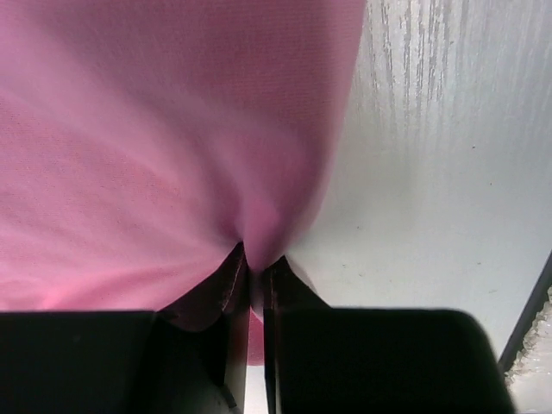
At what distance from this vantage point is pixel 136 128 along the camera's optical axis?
106 mm

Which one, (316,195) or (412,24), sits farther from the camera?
(316,195)

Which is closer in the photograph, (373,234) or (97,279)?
(373,234)

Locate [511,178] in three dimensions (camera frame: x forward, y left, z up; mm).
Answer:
(116, -83, 12)

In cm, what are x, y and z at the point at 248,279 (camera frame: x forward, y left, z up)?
(12.9, 0.9, -2.6)

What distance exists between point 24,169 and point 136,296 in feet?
0.256

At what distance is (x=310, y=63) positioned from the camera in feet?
0.302

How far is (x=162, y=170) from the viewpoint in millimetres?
117

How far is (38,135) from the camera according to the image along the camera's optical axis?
0.364 ft

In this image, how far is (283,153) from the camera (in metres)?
0.110

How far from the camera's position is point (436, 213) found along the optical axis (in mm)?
129

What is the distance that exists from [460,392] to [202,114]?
0.094m

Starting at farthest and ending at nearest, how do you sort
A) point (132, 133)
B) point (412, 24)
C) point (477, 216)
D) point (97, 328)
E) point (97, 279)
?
1. point (97, 279)
2. point (477, 216)
3. point (132, 133)
4. point (412, 24)
5. point (97, 328)

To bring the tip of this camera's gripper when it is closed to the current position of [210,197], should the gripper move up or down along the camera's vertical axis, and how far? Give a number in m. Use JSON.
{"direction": "up", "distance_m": 0.022}

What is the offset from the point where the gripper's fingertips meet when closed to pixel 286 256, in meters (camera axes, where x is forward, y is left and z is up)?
(0.001, -0.012, -0.003)

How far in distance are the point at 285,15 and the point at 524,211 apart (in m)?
0.112

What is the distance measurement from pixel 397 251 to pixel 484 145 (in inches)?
2.18

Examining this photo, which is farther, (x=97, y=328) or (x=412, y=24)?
(x=412, y=24)

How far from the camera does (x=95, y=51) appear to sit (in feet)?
0.298

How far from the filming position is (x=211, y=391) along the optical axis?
0.232ft

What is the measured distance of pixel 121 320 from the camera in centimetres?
3.6

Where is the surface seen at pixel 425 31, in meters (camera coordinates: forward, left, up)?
(0.087, -0.040, 0.047)

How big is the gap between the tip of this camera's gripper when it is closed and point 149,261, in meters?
0.050

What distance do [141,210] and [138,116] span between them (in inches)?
1.58

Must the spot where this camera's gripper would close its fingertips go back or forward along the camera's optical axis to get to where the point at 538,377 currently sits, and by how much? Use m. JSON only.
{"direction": "forward", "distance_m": 0.066}

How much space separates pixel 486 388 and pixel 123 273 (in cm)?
15.6

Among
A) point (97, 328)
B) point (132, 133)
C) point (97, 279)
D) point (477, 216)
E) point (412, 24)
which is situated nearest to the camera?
point (97, 328)
